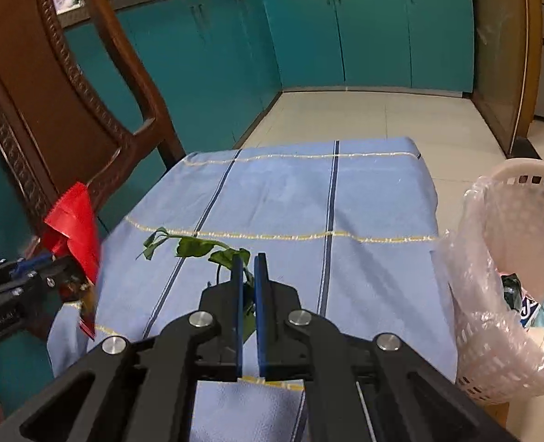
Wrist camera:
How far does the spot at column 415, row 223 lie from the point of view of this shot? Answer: approximately 28.6 centimetres
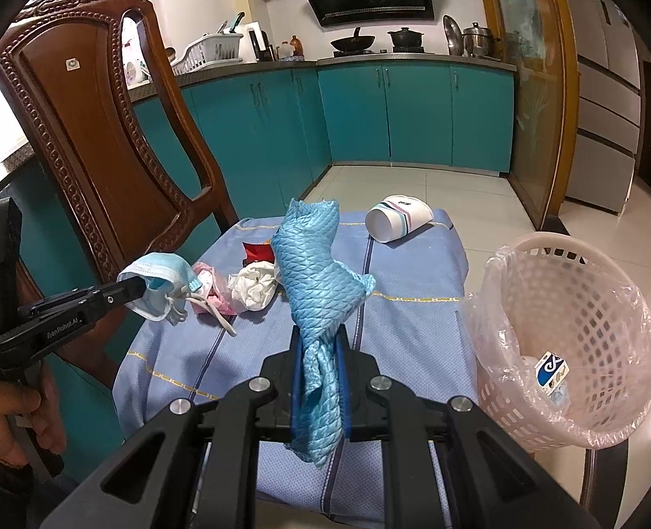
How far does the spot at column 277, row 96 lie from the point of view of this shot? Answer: approximately 104.7 centimetres
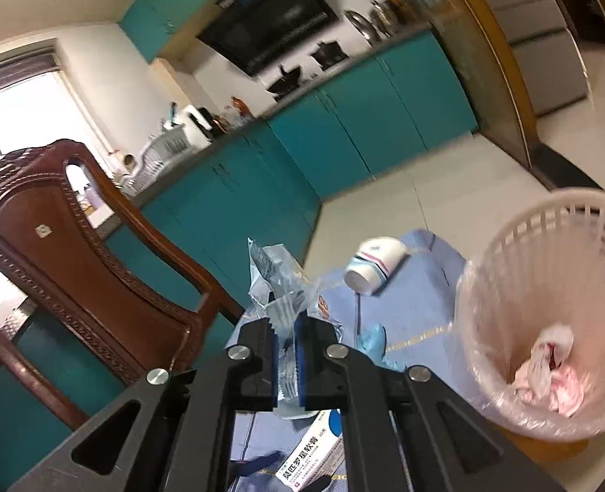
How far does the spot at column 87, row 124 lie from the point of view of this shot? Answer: approximately 113.7 centimetres
